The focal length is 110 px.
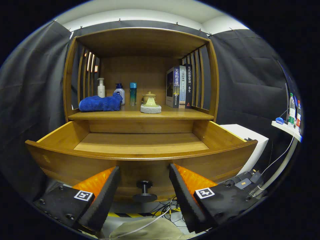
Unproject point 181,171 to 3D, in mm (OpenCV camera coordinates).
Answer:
(30, 75, 125)

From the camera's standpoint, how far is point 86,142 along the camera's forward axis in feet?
1.169

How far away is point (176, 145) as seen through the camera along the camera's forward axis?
39.9 centimetres

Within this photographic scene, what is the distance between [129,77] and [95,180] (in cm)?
67.1

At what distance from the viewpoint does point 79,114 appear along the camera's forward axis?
0.320 metres

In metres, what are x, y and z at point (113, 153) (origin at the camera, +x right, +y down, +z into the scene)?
(-0.148, 0.125, 0.319)

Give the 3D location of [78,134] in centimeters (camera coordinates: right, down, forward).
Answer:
(-31.6, 6.4, 33.6)

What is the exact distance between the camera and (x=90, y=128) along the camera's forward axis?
44.3cm

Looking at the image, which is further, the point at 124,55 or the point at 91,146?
the point at 124,55

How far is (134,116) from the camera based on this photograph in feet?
1.111

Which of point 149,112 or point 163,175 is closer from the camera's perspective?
point 163,175

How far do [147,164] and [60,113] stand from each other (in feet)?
3.897

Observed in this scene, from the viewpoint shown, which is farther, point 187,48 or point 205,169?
point 187,48

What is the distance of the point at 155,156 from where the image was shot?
0.460 feet

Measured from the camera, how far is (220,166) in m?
0.169

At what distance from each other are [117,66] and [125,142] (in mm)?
551

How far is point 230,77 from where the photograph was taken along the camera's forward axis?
1023 mm

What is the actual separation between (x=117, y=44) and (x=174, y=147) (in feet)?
2.001

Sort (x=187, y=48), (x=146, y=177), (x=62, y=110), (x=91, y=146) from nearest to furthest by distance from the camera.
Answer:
(x=146, y=177) < (x=91, y=146) < (x=187, y=48) < (x=62, y=110)

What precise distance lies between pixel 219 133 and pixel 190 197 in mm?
311

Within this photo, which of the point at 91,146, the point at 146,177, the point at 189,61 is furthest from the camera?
the point at 189,61

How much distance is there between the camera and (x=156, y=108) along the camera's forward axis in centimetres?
37.9

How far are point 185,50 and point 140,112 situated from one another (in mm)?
486
